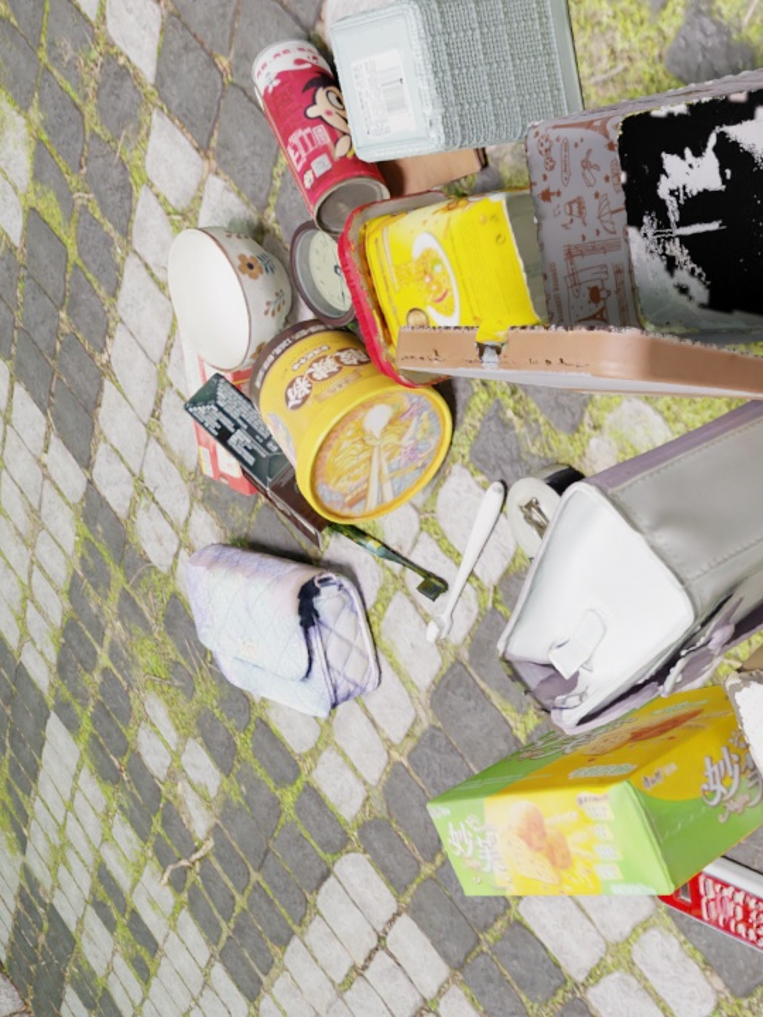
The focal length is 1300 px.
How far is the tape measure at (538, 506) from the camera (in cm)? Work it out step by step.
Edge pixels: (571, 466), (521, 550)
Actual span ~ 6.6 cm
Span in pixels = sqrt((571 - 521)**2 + (550 - 466)**2) = 98 px
Distance from the camera = focal length * actual span / span in pixels = 1300 * 6.6 / 98 = 87.6 cm
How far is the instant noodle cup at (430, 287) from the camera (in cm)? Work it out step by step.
Edge pixels: (342, 274), (543, 275)
Actual span ~ 12.3 cm
Span in pixels = sqrt((543 - 342)**2 + (275 - 274)**2) = 201 px
Distance from the camera = focal length * actual span / span in pixels = 1300 * 12.3 / 201 = 79.6 cm
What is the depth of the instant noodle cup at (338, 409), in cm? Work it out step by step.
Edge pixels: (258, 356), (435, 476)
Actual span ~ 15.4 cm
Span in pixels = sqrt((435 - 258)**2 + (476 - 356)**2) = 214 px
Distance from the camera = focal length * actual span / span in pixels = 1300 * 15.4 / 214 = 93.6 cm
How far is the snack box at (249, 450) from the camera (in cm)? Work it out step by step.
Edge pixels: (199, 388), (329, 525)
Actual span ~ 15.3 cm
Span in pixels = sqrt((329 - 199)**2 + (525 - 388)**2) = 189 px
Distance from the camera = focal length * actual span / span in pixels = 1300 * 15.3 / 189 = 105.2 cm
